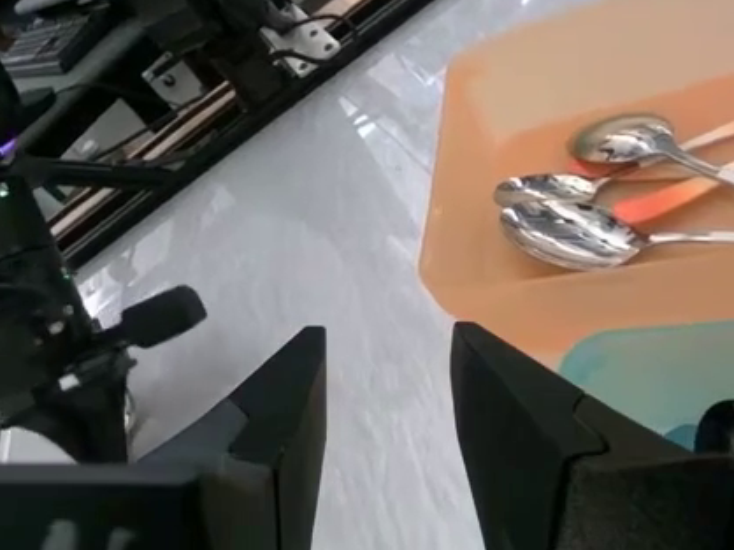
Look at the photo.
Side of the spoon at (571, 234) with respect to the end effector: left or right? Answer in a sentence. To line up with the spoon at (571, 234), the gripper must shift right.
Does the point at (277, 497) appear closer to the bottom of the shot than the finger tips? Yes.
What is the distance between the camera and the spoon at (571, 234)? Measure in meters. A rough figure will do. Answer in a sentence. The camera sees the spoon at (571, 234) at a depth of 0.28 m.
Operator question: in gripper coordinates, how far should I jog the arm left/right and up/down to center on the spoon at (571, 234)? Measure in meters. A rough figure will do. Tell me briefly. Move 0.11 m right and 0.03 m down.
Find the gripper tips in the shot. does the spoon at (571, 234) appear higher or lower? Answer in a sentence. In the shot, the spoon at (571, 234) appears higher than the gripper tips.
